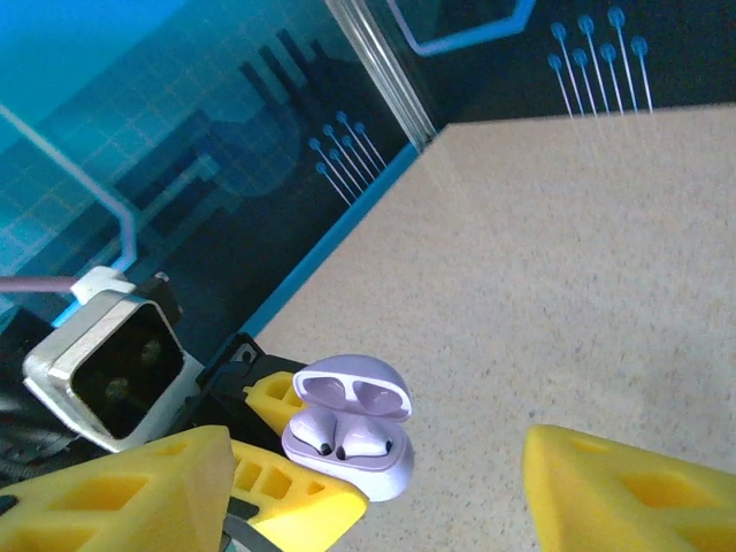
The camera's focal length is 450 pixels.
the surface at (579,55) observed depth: 579 mm.
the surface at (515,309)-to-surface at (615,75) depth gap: 90 mm.
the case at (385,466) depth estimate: 147 mm.
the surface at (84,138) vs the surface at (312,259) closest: The surface at (84,138).
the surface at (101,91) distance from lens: 613 mm.
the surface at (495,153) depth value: 699 mm.
